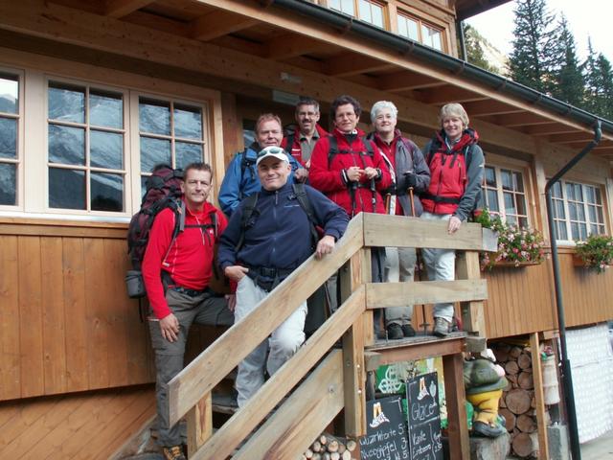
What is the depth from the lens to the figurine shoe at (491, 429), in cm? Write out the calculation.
Edge pixels: (472, 428), (506, 432)
True size parallel to the image plane ≈ 28.8 cm
Apparent size = √((506 - 472)² + (432 - 428)²) = 34 px
Focal length ≈ 620 px
Depth = focal length · true size / apparent size = 620 · 28.8 / 34 = 525.2 cm
